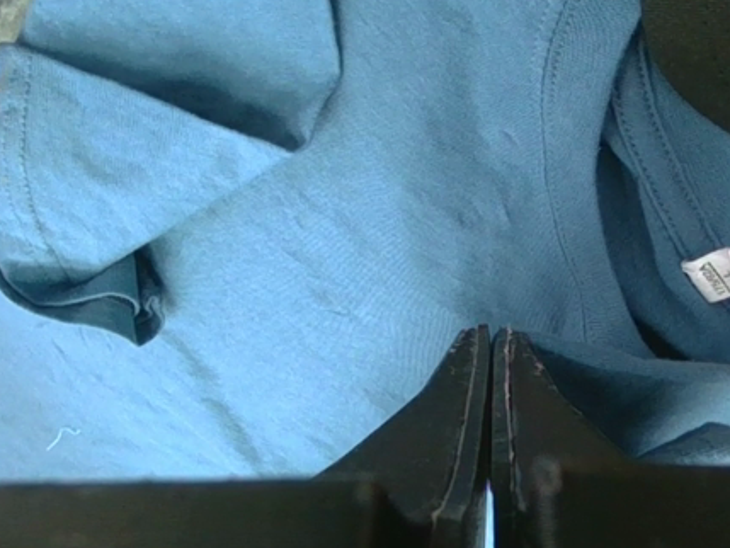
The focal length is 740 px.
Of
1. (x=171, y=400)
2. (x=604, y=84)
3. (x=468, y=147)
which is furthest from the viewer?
(x=171, y=400)

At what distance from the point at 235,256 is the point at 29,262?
69 millimetres

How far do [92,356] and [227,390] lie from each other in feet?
0.252

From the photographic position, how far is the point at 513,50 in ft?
0.617

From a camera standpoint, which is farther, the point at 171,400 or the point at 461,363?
the point at 171,400

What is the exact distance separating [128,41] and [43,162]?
4.8 centimetres

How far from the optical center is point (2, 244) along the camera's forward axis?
10.60 inches

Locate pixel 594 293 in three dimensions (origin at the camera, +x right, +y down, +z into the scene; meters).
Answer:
(0.064, 0.005, 0.196)

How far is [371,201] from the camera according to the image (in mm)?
234

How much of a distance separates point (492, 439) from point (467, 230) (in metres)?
0.135

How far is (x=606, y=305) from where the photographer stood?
0.635 feet

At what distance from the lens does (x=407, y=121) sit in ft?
0.707

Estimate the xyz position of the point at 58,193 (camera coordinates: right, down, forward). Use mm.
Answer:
(-97, -26, 255)

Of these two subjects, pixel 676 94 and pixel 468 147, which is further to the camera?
pixel 468 147

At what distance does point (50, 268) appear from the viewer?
0.277 metres

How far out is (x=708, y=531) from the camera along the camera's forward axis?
3.0 centimetres

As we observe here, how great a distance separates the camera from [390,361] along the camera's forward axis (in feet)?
0.876

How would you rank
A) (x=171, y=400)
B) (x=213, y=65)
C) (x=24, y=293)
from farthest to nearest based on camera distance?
1. (x=171, y=400)
2. (x=24, y=293)
3. (x=213, y=65)

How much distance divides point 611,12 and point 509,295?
0.093 meters

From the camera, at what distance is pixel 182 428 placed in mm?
357

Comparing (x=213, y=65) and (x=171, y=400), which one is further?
(x=171, y=400)

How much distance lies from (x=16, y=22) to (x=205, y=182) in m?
0.090

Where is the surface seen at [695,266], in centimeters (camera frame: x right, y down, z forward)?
(8.6, -0.2, 18.1)
